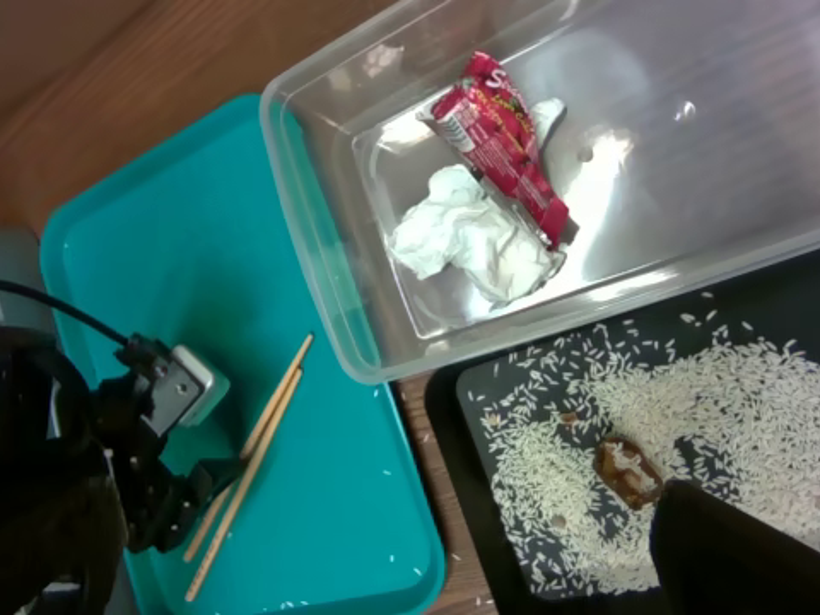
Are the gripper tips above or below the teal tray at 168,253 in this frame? below
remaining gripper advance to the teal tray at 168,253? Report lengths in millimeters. 384
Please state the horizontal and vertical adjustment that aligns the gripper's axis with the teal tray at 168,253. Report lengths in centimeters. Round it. 19 to the left and 9 down
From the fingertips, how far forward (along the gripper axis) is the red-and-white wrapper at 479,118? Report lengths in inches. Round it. 11
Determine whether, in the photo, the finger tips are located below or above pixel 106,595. above
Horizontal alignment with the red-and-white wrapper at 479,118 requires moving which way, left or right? right
